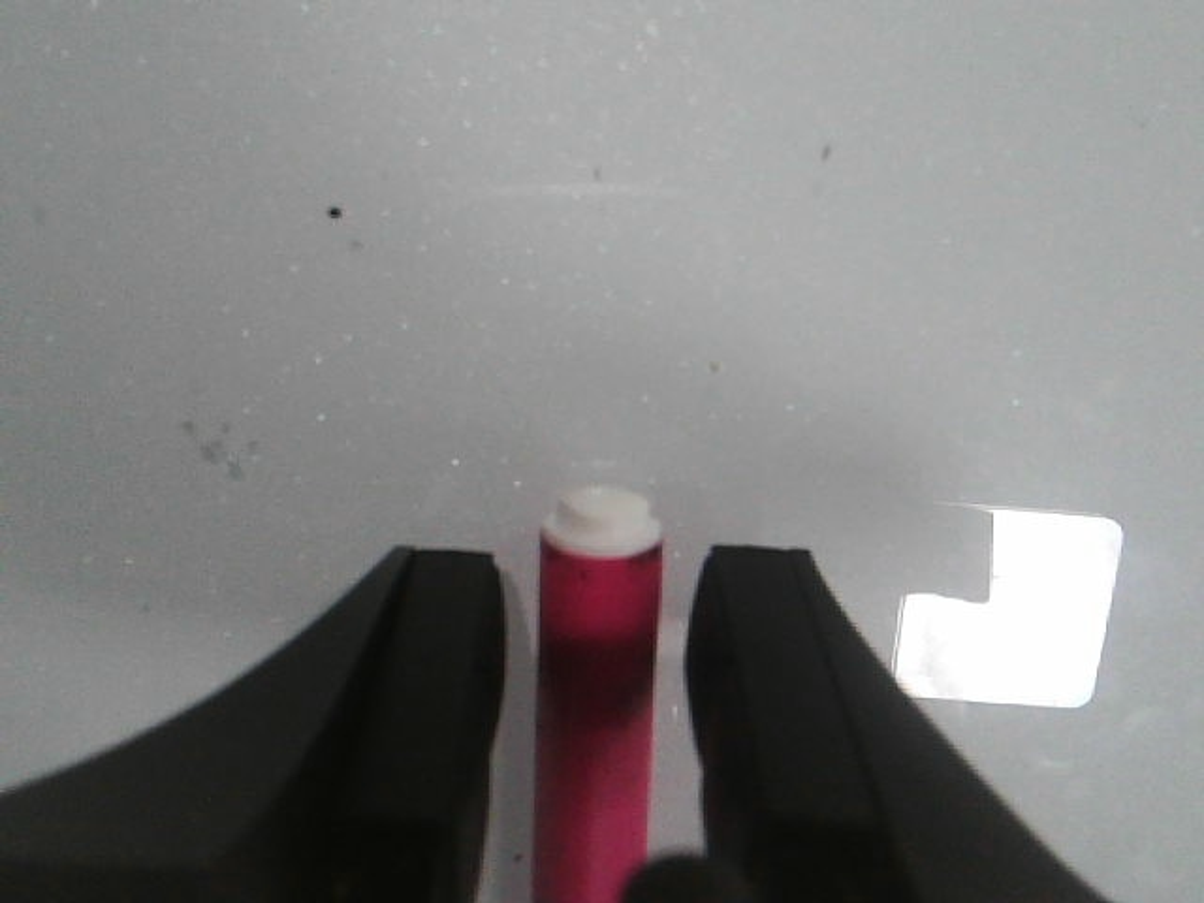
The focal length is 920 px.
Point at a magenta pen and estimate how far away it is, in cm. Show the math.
Position in the image: (599, 544)
Endpoints: (539, 693), (651, 696)
Size in the image = sqrt((651 - 539)**2 + (696 - 693)**2) = 112 px
True size ~ 1.4 cm
Distance = focal length * true size / size in the image = 920 * 1.4 / 112 = 11.5 cm
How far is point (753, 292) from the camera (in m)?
0.12
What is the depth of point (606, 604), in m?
0.11
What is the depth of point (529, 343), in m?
0.12
